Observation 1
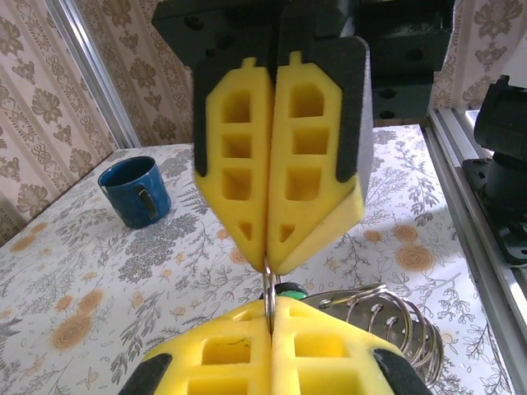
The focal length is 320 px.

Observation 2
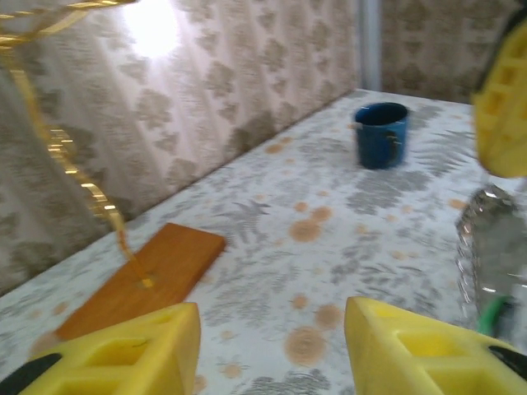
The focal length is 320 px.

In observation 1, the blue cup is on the left.
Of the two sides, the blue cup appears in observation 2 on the right.
